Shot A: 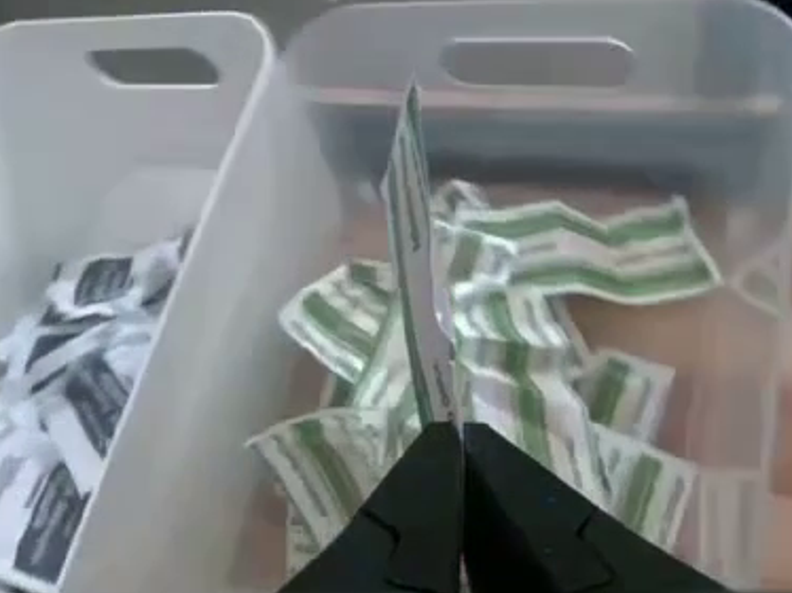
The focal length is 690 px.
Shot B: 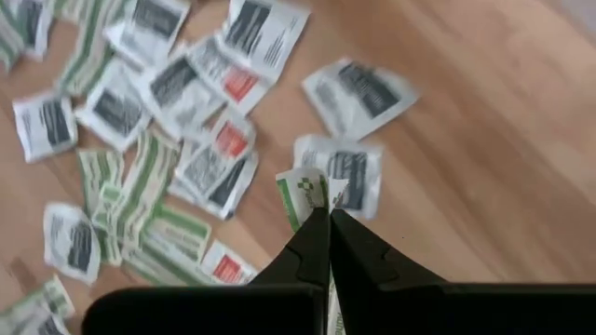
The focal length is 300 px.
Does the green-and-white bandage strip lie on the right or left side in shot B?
left
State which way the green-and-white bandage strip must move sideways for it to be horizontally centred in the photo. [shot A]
left
